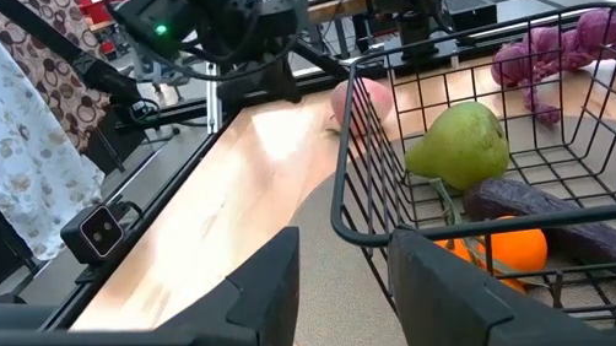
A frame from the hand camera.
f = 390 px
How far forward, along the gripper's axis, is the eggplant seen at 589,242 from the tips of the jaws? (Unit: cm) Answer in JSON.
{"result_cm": 11.2}

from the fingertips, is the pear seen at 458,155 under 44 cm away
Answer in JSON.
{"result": true}

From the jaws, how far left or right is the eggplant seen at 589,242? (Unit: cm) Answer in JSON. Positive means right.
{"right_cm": 15.8}

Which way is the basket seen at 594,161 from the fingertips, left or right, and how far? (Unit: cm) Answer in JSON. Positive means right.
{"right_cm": 24.6}

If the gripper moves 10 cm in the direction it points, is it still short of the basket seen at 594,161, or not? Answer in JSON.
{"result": true}

